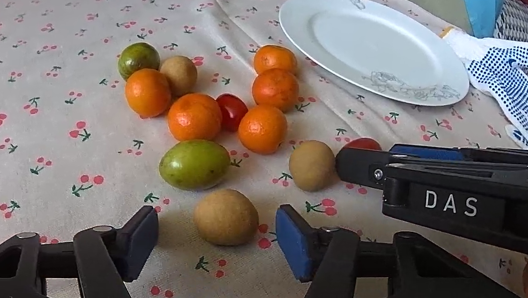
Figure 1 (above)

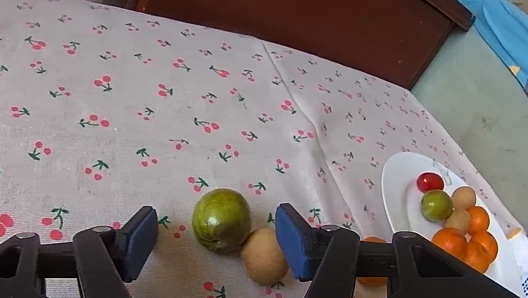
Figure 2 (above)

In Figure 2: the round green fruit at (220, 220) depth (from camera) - 6.1 in.
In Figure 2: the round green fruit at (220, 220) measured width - 1.1 in.
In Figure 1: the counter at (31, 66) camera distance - 9.6 in.
